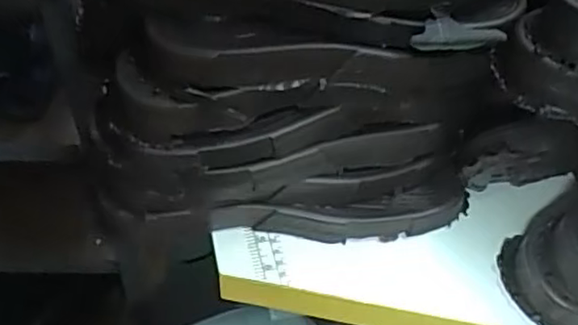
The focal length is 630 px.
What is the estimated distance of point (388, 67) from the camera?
1.386 feet

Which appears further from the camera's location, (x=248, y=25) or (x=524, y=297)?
(x=524, y=297)

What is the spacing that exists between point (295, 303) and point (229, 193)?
0.327 feet

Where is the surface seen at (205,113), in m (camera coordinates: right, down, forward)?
(-0.054, -0.032, 0.412)

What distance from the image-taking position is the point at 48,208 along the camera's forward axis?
0.769m

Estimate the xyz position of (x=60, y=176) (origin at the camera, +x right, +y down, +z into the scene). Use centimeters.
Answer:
(-25.9, 1.5, 72.5)

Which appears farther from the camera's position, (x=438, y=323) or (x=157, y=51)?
(x=438, y=323)

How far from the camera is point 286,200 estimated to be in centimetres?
47.9

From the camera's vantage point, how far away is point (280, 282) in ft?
1.561

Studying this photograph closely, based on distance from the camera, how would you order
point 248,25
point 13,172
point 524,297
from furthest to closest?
point 13,172 > point 524,297 > point 248,25

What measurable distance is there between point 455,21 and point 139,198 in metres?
0.253

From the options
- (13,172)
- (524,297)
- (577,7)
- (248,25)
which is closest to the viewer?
(577,7)

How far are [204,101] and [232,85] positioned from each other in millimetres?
22

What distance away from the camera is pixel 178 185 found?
440 mm

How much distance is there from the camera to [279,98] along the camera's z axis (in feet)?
1.417

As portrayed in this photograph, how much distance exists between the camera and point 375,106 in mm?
453

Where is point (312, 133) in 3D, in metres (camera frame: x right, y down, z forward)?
(0.016, -0.021, 0.445)

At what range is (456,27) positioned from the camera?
1.359ft

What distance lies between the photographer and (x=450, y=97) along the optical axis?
0.464 m

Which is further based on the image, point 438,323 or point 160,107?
point 438,323

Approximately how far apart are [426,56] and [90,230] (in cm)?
53.4

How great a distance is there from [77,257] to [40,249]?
0.046m

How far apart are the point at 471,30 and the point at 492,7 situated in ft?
0.077
